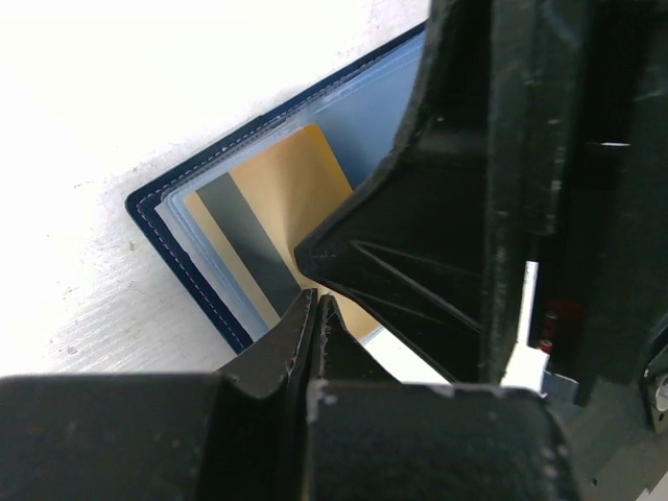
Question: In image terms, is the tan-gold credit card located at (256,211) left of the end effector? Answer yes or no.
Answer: Yes

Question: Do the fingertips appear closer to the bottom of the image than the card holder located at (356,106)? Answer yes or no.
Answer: Yes

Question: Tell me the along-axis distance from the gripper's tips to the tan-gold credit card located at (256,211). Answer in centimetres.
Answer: 2.1 cm

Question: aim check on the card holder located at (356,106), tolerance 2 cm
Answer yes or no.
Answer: No

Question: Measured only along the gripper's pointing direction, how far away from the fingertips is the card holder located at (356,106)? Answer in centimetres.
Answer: 6.3 cm

